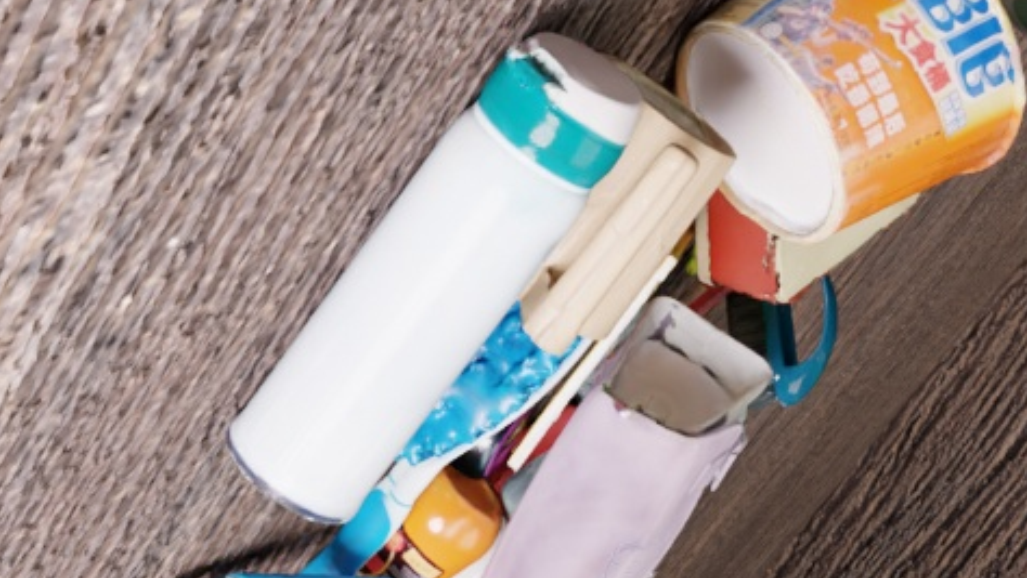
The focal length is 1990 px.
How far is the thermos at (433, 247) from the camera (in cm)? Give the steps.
Edge pixels: (603, 54), (271, 498)
Actual size across the view ≈ 23.1 cm
Apparent size = √((603 - 271)² + (498 - 54)²) = 554 px
Depth = focal length × actual size / apparent size = 1990 × 23.1 / 554 = 83.0 cm
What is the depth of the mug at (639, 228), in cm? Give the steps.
Edge pixels: (670, 93), (559, 354)
Actual size across the view ≈ 12.5 cm
Apparent size = √((670 - 559)² + (354 - 93)²) = 284 px
Depth = focal length × actual size / apparent size = 1990 × 12.5 / 284 = 87.6 cm
